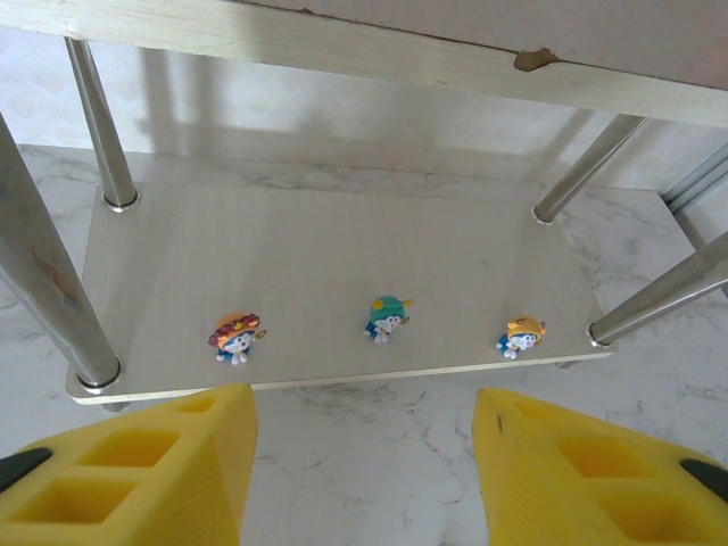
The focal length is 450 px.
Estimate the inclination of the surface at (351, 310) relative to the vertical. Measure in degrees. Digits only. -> 90
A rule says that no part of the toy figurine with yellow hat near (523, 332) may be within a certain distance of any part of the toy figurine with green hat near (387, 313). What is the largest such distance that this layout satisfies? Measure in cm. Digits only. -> 9.2
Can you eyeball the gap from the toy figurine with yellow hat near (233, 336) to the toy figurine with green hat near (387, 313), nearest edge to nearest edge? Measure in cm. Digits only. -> 8.5
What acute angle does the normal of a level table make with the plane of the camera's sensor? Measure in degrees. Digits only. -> 54
